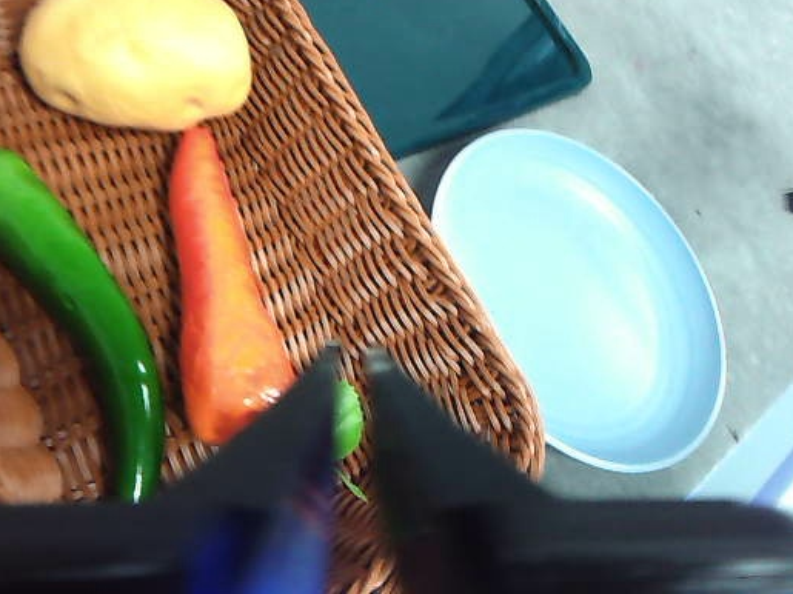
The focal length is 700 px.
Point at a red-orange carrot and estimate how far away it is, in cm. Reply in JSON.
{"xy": [219, 300], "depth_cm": 26.8}
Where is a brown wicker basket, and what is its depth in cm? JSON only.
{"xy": [358, 226], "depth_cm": 31.4}
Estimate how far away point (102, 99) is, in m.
0.282
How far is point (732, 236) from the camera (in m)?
0.515
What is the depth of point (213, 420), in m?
0.247
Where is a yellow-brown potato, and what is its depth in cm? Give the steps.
Pixel: (137, 51)
Endpoints: (20, 36), (249, 61)
Size in the image = sqrt((249 - 20)^2 + (61 - 36)^2) = 230 px
True size ≈ 9.1 cm
Depth = focal length * true size / size in the image = 700 * 9.1 / 230 = 27.7 cm
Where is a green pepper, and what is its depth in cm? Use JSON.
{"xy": [66, 279], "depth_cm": 25.1}
